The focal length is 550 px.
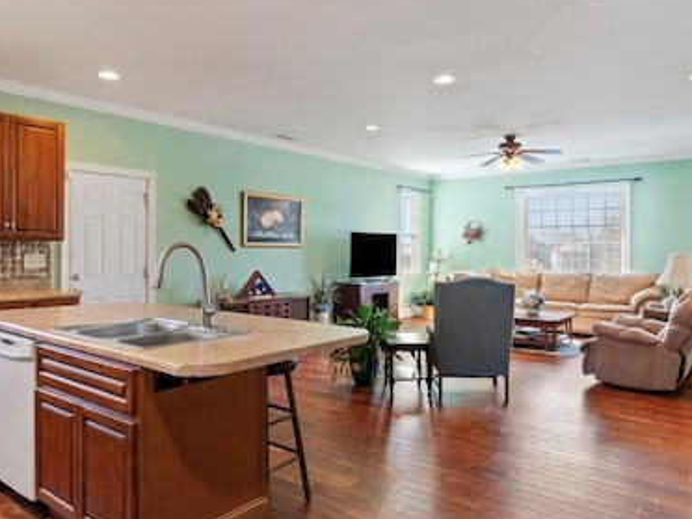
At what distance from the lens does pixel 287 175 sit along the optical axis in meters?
7.00

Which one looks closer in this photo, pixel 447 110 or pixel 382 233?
pixel 447 110

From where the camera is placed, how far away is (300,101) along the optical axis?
4.90 meters

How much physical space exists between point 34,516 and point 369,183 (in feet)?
21.4

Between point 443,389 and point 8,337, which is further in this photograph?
point 443,389

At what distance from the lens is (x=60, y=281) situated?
4811 mm

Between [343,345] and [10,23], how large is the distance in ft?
9.14

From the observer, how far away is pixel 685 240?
7.67m

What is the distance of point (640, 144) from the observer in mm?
6833

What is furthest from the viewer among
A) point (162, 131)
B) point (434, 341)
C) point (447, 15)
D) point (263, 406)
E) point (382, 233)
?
point (382, 233)

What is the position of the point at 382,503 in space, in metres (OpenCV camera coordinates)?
(0.18, 1.20, 2.77)

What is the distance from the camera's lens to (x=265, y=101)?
4.90 m

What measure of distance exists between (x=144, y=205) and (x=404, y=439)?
338 centimetres

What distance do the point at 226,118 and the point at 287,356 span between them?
407 centimetres

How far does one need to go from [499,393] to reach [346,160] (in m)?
4.28

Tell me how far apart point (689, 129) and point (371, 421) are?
478 cm

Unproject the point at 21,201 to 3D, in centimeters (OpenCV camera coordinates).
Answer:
(-251, -45, 429)

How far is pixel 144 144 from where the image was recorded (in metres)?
5.38

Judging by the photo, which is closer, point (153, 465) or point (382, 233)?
point (153, 465)

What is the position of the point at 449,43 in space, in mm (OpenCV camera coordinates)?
(658, -1373, 3459)

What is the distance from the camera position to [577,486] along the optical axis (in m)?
2.96

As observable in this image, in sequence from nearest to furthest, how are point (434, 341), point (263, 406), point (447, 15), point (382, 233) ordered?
point (263, 406) < point (447, 15) < point (434, 341) < point (382, 233)

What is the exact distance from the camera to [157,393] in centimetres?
204
